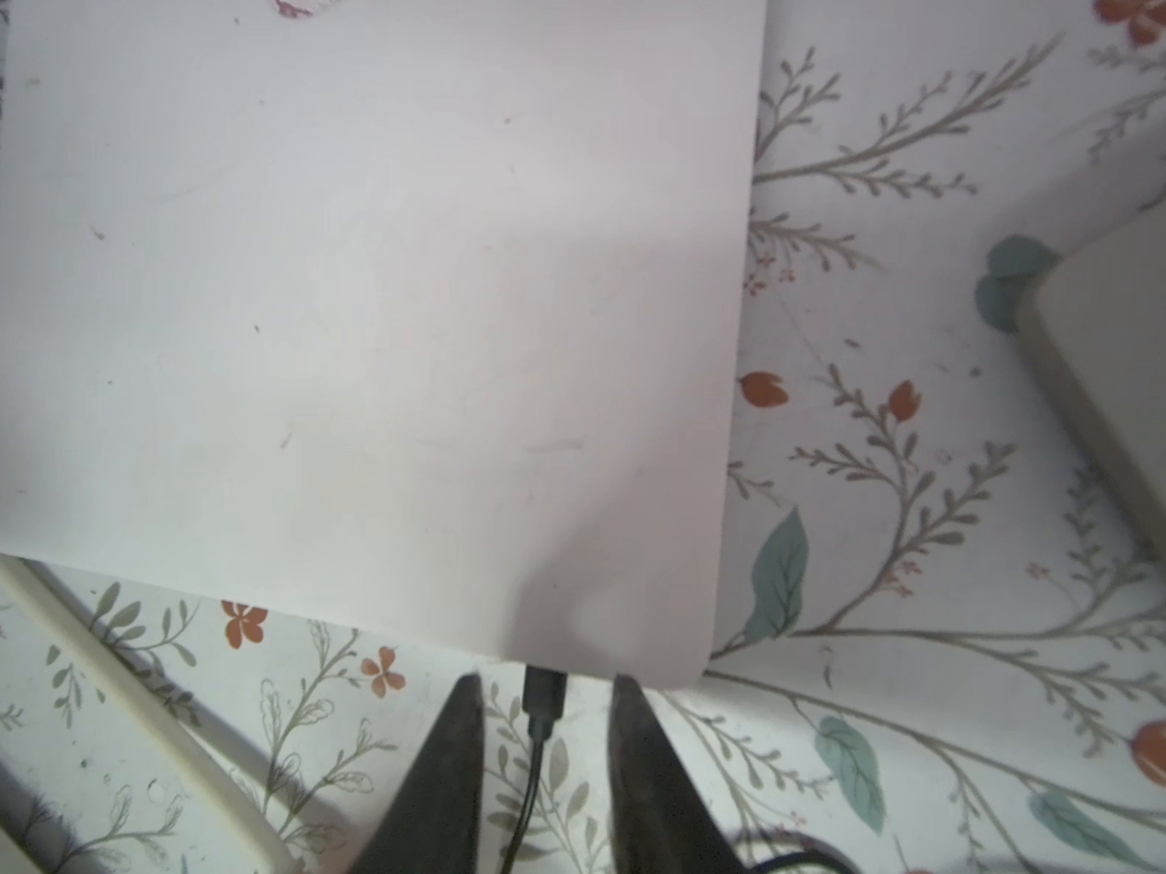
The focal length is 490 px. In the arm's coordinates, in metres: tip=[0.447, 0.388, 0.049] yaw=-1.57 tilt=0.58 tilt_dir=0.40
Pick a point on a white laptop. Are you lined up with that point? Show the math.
White laptop: pixel (370, 238)
Where the gripper would land: (562, 683)
Gap right in the picture ≈ -0.044 m
Gap up in the picture ≈ 0.092 m
Picture right, in the arm's axes = (cos(yaw), sin(yaw)) = (cos(-1.57), sin(-1.57)) = (0.001, -1.000)
Picture up, in the arm's axes = (-sin(yaw), cos(yaw)) = (1.000, 0.001)
Move = gap right · picture right + gap up · picture up = -0.044 · (0.001, -1.000) + 0.092 · (1.000, 0.001) = (0.092, 0.044) m
Goal = tip + move = (0.447, 0.388) + (0.092, 0.044) = (0.539, 0.432) m
Distance to move = √(0.092² + 0.044²) = 0.102 m
Lined up (within 0.02 m)? 0.102 ≥ 0.02, so no
